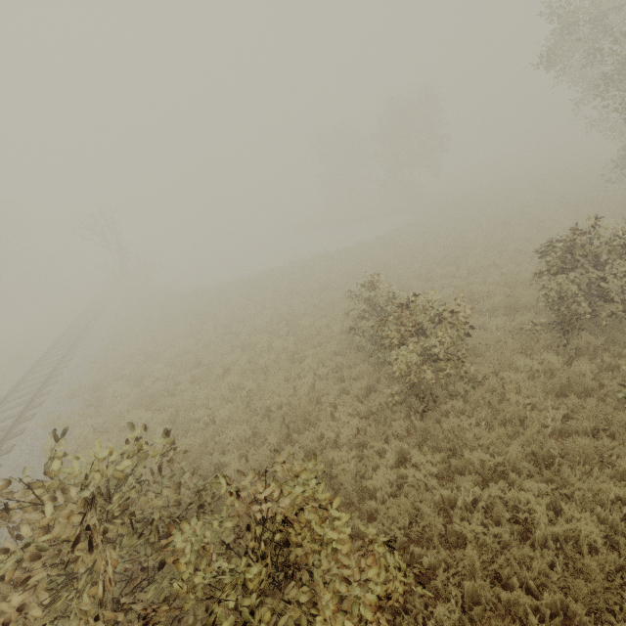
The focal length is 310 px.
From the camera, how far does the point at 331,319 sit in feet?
44.0

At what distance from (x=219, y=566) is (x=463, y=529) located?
355 cm

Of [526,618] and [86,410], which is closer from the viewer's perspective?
[526,618]

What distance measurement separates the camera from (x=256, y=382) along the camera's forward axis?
10.0 metres

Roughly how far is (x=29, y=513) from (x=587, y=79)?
2745 cm

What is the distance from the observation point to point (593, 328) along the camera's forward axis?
26.6ft

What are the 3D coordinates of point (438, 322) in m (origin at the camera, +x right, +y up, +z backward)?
(2.97, -0.22, -7.39)

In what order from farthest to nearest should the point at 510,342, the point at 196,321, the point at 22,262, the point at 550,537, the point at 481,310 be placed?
the point at 22,262
the point at 196,321
the point at 481,310
the point at 510,342
the point at 550,537

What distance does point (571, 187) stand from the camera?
2281cm

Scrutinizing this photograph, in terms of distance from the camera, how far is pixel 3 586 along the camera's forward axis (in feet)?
9.11

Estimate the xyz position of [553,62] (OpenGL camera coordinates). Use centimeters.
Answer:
(1019, 1065, -1328)

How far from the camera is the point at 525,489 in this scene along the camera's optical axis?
16.7 ft

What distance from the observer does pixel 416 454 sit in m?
6.30

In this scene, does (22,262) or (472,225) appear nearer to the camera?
(472,225)

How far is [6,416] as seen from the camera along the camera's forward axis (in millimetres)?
12109

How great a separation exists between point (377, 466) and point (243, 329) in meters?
10.3

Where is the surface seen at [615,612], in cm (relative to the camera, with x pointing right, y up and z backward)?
(337, -334, -349)

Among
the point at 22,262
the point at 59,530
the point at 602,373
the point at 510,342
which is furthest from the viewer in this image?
the point at 22,262

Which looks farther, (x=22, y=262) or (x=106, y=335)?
(x=22, y=262)

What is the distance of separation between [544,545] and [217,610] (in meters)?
4.53

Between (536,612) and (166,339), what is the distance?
16399 mm
